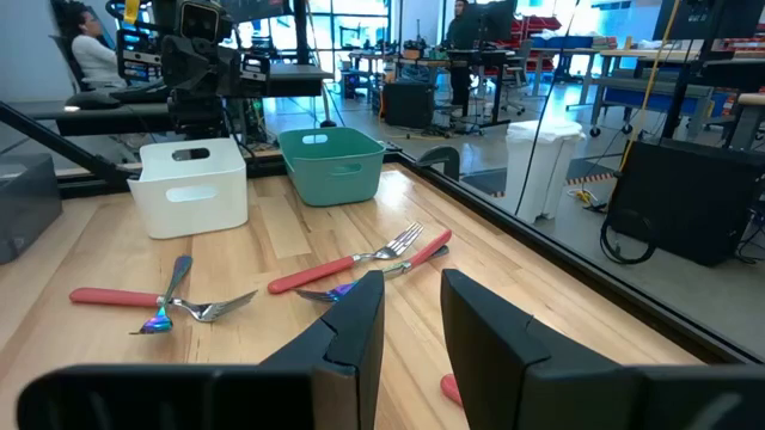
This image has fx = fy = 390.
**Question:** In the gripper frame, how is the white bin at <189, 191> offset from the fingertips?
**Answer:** left by 24.6 cm / down by 8.2 cm / forward by 36.0 cm

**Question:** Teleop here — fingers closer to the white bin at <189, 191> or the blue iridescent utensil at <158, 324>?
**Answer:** blue iridescent utensil

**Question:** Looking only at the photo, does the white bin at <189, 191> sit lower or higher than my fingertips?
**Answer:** higher

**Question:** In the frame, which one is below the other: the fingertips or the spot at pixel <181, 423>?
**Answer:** the spot at pixel <181, 423>

